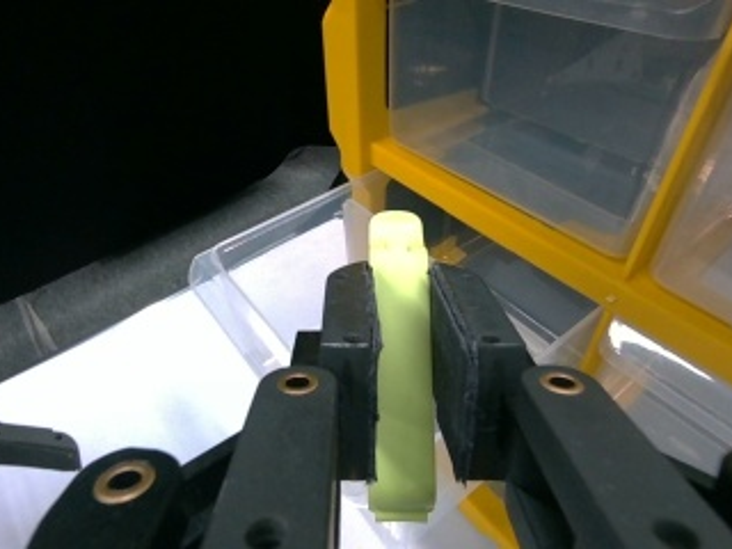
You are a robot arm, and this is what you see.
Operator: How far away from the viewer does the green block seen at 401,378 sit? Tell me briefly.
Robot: Estimated at 0.093 m.
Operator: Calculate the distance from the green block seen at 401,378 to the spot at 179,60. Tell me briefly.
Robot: My estimate is 1.310 m.
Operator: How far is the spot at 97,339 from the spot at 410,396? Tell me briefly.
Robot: approx 0.412 m
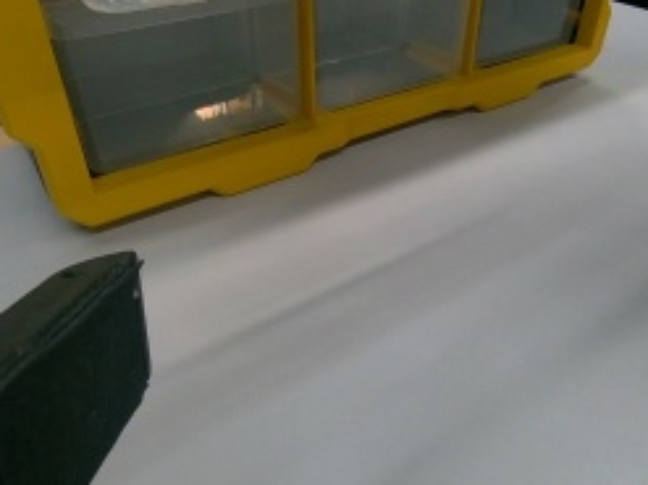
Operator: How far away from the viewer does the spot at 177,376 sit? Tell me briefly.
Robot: Estimated at 0.209 m.
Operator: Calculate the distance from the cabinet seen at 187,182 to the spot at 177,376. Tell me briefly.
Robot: My estimate is 0.107 m.
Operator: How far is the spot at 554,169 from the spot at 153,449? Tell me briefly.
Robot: approx 0.259 m
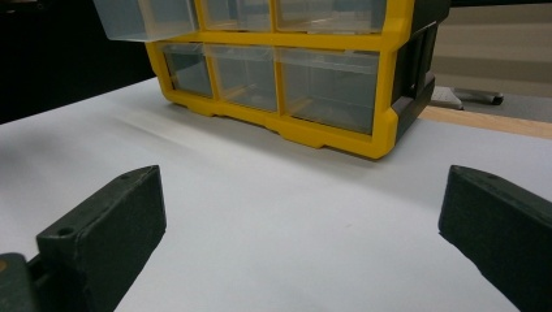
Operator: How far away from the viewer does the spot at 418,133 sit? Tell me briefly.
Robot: Estimated at 0.324 m.
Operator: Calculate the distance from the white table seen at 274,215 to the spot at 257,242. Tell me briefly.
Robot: My estimate is 0.030 m.
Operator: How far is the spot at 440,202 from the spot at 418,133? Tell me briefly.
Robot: approx 0.121 m
